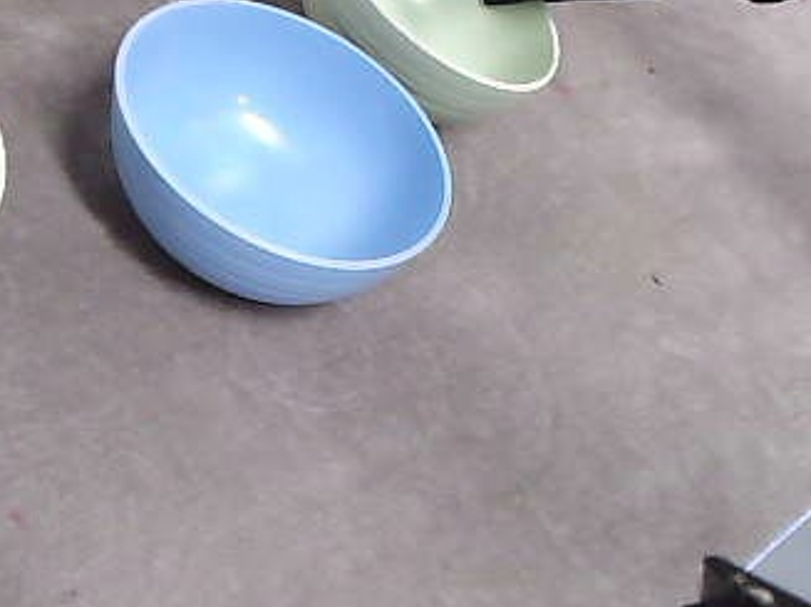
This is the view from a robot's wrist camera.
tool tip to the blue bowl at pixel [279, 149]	37 centimeters
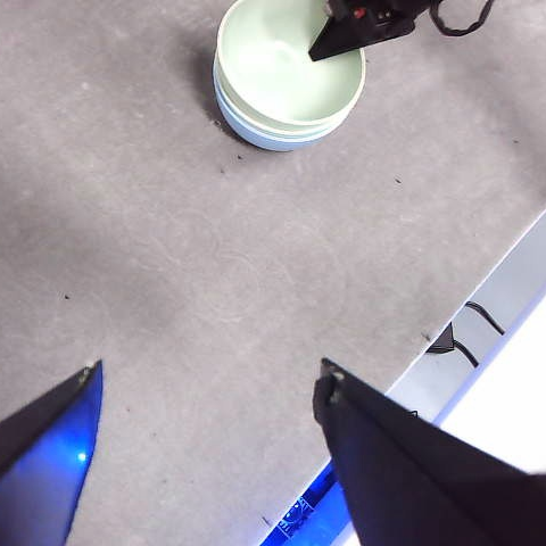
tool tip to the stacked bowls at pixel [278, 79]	44 centimeters
